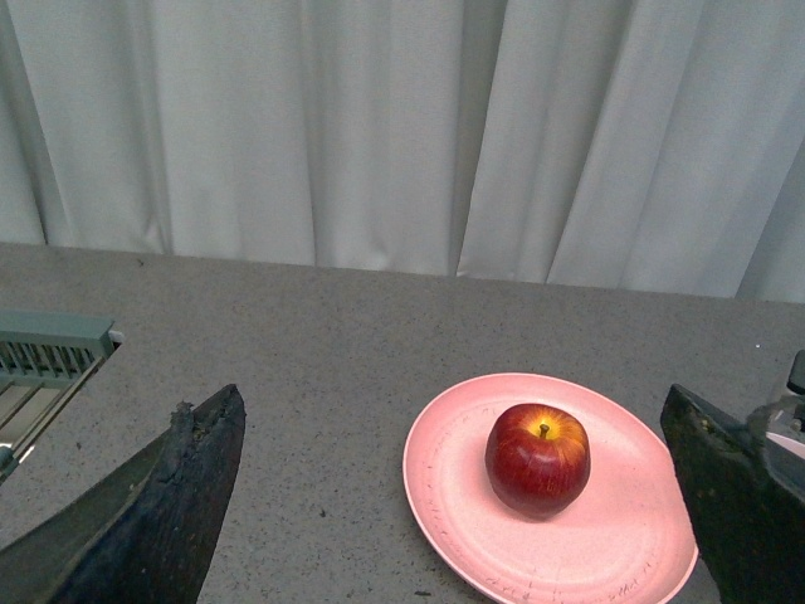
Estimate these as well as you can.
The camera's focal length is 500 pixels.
- lateral and vertical end effector move to the apple at (537, 446): right by 3.4 inches and down by 7.7 inches
- left/right shift for the plate at (619, 546): right by 6.0 inches
- wrist image vertical delta from the gripper's centerline to the plate at (619, 546): down by 10.7 inches
- the apple at (537, 446) forward offset from the fingertips along the approach axis: 7.1 inches
- forward end effector travel left to the plate at (619, 546): 6.0 inches
